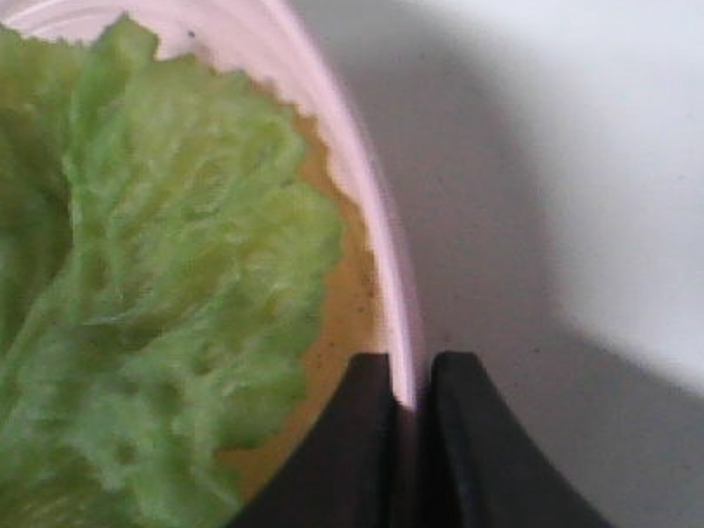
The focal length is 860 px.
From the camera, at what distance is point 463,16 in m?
0.19

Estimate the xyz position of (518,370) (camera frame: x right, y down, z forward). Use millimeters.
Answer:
(32, 20, 164)

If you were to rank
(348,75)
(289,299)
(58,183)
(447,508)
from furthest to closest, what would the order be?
(348,75)
(58,183)
(289,299)
(447,508)

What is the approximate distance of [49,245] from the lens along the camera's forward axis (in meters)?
0.17

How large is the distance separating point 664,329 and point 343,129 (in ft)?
0.23

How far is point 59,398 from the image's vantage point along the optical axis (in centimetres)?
15.0

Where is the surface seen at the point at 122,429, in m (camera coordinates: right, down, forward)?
(-0.036, 0.026, 0.144)

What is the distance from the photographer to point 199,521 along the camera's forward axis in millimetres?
135

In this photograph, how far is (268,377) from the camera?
13.7 centimetres

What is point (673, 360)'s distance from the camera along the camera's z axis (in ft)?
0.50

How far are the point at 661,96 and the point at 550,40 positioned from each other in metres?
0.03

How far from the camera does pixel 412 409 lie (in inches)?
4.24

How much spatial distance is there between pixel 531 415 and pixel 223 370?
0.06m

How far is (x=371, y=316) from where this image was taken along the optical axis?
0.14m

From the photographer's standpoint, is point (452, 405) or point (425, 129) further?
point (425, 129)

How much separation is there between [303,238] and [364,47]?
0.245ft

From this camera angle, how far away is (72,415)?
150 millimetres

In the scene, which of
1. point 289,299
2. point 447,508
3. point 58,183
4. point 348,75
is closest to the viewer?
point 447,508

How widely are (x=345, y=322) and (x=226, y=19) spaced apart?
0.06m

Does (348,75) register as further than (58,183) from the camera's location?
Yes

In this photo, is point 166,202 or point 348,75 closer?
point 166,202

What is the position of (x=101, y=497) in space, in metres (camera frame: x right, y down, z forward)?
(-0.040, 0.038, 0.148)

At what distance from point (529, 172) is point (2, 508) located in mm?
113
